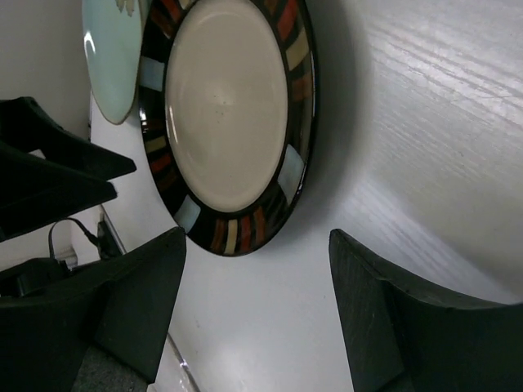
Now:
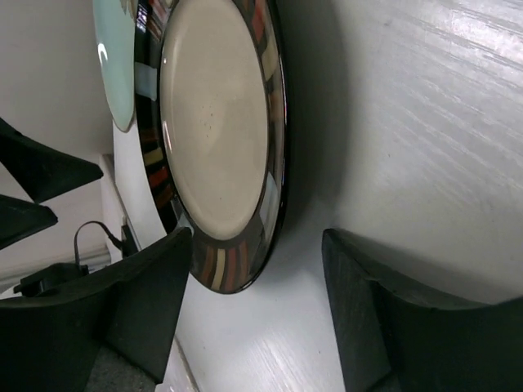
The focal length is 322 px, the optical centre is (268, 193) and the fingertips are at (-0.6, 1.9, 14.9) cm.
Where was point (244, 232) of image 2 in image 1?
[258, 201]
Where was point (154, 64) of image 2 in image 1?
[161, 59]
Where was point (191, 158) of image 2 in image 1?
[198, 143]
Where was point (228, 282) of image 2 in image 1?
[243, 244]
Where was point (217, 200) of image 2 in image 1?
[226, 179]
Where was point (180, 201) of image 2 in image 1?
[184, 182]
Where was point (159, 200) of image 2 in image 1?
[162, 184]
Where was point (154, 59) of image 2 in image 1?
[163, 53]
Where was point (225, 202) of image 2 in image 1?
[235, 179]
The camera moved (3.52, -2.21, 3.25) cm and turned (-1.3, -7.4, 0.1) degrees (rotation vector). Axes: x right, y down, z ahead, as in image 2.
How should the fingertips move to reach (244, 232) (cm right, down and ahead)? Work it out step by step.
Match in image 1: (258, 201)
Lens distortion: small
Corrected for the turn = (258, 201) rotated by (1.3, 7.4, -0.1) degrees = (300, 194)
Disparity in x = 300 - 244 = 56 px
Pixels from centre = 300 - 268 = 32 px
Depth = (focal length × move right - pixels from centre × move ahead) / disparity = (322 × 3.52 - 32 × 3.25) / 56 = (1133.44 - 104) / 56 = 1029.44 / 56 = 18.4 cm
Right of the camera = (x - centre x) × depth / focal length = (244 - 268) × 18.4 / 322 = -1.4 cm
Down from the camera = (y - centre y) × depth / focal length = (232 - 193) × 18.4 / 322 = 2.2 cm
From the fingertips = (right, down, depth) - fingertips = (-1.4, 2.2, 18.4) - (-0.6, 1.9, 14.9) = (-0.8, 0.3, 3.5) cm
Would closing now pinch that exact spot? no
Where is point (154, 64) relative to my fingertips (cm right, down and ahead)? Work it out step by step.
Match in image 1: (161, 59)
Lens distortion: small
Corrected for the turn = (161, 59) rotated by (1.3, 7.4, -0.1) degrees = (205, 55)
Disparity in x = 205 - 154 = 51 px
Pixels from centre = 205 - 268 = -63 px
Depth = (focal length × move right - pixels from centre × move ahead) / disparity = (322 × 3.52 - (-63) × 3.25) / 51 = (1133.44 - (-204.75)) / 51 = 1338.19 / 51 = 26.2 cm
Right of the camera ≈ -9.5 cm
Down from the camera ≈ -10.6 cm
From the fingertips = (right, down, depth) - fingertips = (-9.5, -10.6, 26.2) - (-0.6, 1.9, 14.9) = (-8.9, -12.5, 11.3) cm
Would closing now pinch that exact spot? no
